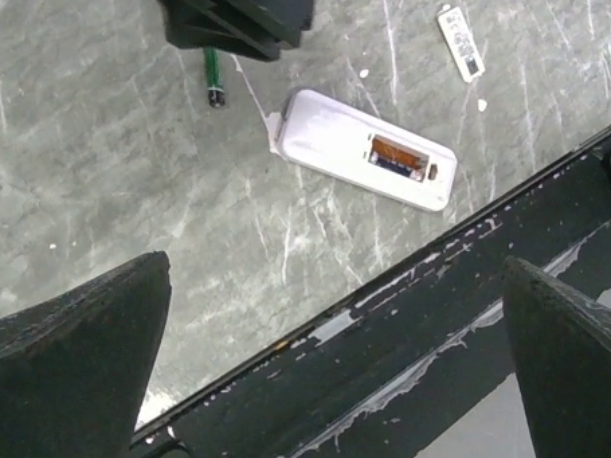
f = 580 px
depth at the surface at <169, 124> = 36.6 centimeters.
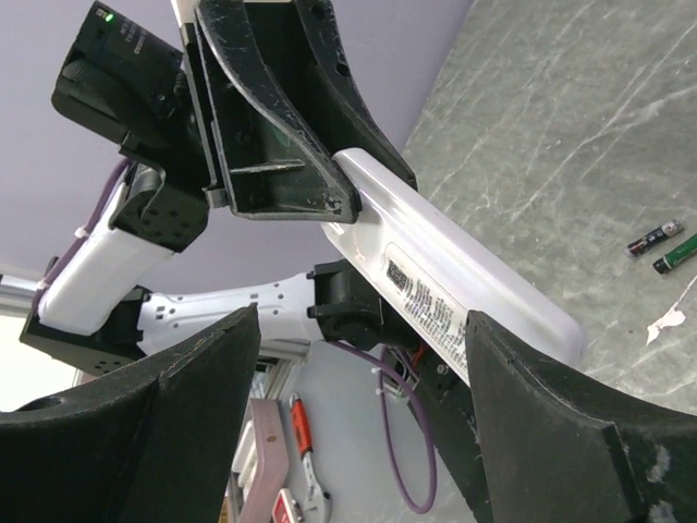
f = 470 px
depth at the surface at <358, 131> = 21.3 centimeters.
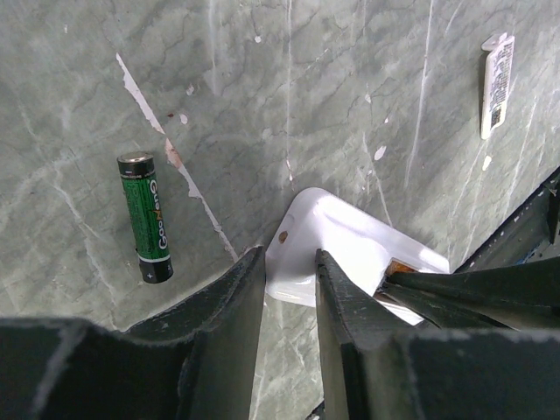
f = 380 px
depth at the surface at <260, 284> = 13.5 centimeters.
